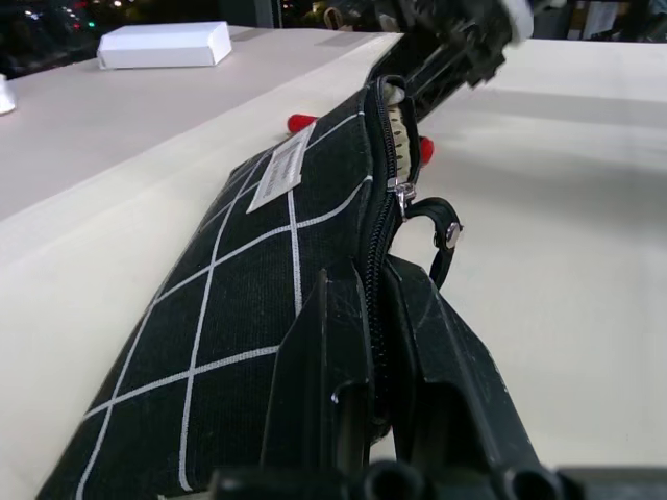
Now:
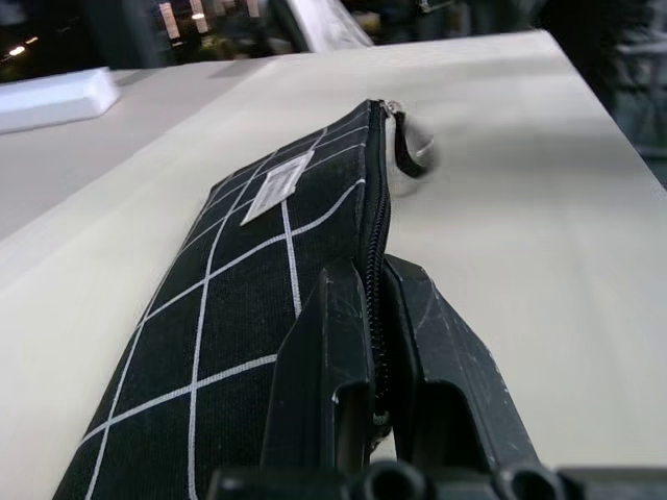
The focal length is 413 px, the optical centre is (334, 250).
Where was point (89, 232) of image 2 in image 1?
[193, 166]
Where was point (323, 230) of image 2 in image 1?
moved
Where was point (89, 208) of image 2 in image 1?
[195, 146]
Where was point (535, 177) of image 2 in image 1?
[616, 190]
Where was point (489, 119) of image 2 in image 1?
[585, 126]
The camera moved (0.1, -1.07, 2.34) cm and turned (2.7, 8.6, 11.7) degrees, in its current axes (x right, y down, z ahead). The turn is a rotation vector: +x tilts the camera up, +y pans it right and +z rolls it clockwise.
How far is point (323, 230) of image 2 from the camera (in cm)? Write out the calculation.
Same point in image 1: it moved, so can't triangulate
Estimated depth ~ 12.9 cm
